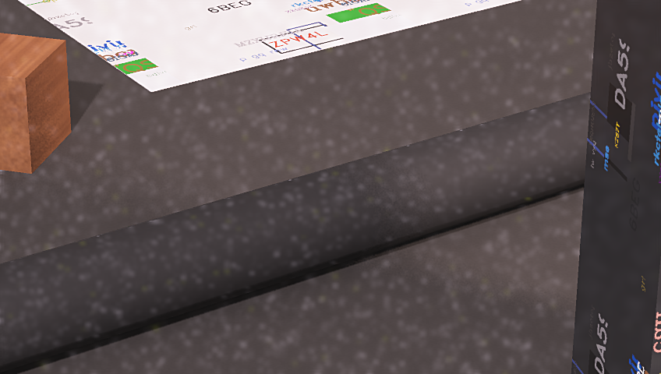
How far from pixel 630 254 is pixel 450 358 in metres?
0.09

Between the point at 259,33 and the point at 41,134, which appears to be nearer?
the point at 41,134

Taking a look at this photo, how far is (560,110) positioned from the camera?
542 millimetres

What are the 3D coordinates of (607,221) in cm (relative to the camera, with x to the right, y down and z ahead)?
(5.7, 0.7, 39.7)

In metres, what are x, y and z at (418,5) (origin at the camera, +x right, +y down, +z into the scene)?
(0.031, -0.064, 0.684)

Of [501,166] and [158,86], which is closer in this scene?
[501,166]

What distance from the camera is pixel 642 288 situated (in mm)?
384

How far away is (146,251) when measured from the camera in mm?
471

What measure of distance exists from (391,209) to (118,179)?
9.4 cm

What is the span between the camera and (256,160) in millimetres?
571

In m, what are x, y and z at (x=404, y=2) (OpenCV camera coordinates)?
(0.026, -0.065, 0.687)

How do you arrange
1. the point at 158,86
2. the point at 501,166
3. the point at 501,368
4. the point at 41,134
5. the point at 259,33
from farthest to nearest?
the point at 259,33 → the point at 158,86 → the point at 41,134 → the point at 501,166 → the point at 501,368

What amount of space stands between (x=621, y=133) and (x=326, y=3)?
1.023ft

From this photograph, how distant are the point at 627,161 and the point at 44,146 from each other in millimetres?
234

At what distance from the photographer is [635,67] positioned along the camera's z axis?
1.227ft

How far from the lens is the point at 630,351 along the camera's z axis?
39.3 cm

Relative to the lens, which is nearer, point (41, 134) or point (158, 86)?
point (41, 134)

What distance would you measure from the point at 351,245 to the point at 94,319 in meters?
0.07

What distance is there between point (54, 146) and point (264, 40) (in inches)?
4.12

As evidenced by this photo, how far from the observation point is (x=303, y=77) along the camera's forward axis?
0.63 m

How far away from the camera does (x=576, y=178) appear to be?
0.54m

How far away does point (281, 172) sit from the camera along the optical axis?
22.19 inches

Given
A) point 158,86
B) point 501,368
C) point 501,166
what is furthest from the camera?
point 158,86
